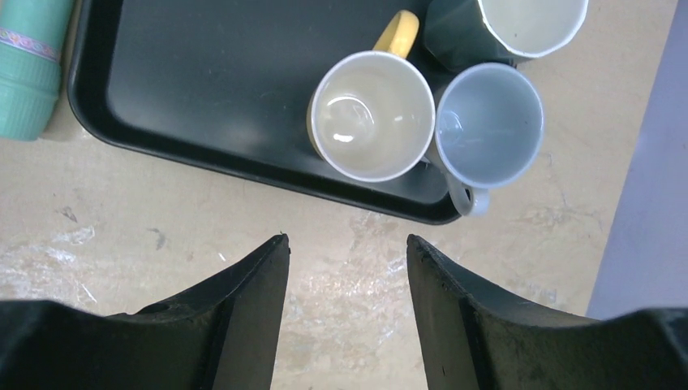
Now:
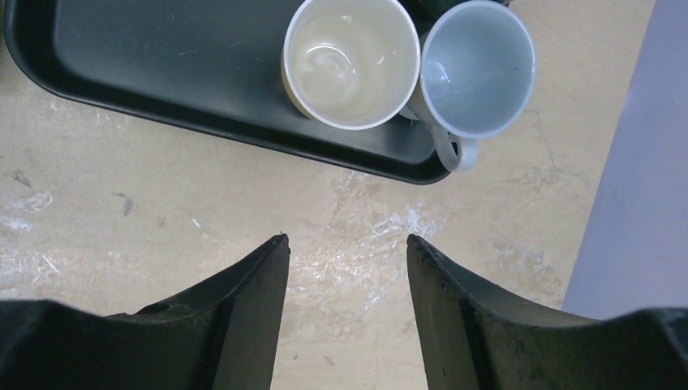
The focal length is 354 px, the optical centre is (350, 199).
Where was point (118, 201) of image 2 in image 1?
[152, 235]
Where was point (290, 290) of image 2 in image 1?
[307, 323]
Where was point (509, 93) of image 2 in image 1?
[519, 145]
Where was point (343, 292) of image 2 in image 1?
[358, 326]
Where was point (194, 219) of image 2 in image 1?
[220, 254]
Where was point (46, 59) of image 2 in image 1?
[99, 111]
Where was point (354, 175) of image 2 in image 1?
[370, 214]
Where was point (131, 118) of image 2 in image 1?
[168, 161]
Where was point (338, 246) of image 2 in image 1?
[354, 281]
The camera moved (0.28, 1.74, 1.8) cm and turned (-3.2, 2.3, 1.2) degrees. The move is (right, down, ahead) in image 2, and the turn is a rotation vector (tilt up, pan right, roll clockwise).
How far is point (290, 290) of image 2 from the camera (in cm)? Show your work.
In image 1: (307, 323)
Lens distortion: small
Corrected for the turn = (307, 323) rotated by (3.2, -2.3, -1.2) degrees = (296, 303)
Disparity in y = 303 - 290 = 13 px
Pixels from centre = 303 - 199 = 104 px
Depth = (focal length × move down - pixels from centre × move ahead) / disparity = (354 × 1.74 - 104 × 1.8) / 13 = (615.96 - 187.2) / 13 = 428.76 / 13 = 33.0 cm
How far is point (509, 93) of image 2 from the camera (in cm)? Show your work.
In image 1: (519, 145)
Lens distortion: small
Corrected for the turn = (519, 145) rotated by (3.2, -2.3, -1.2) degrees = (502, 122)
Disparity in y = 122 - 93 = 29 px
Pixels from centre = 122 - 199 = -77 px
Depth = (focal length × move down - pixels from centre × move ahead) / disparity = (354 × 1.74 - (-77) × 1.8) / 29 = (615.96 - (-138.6)) / 29 = 754.56 / 29 = 26.0 cm
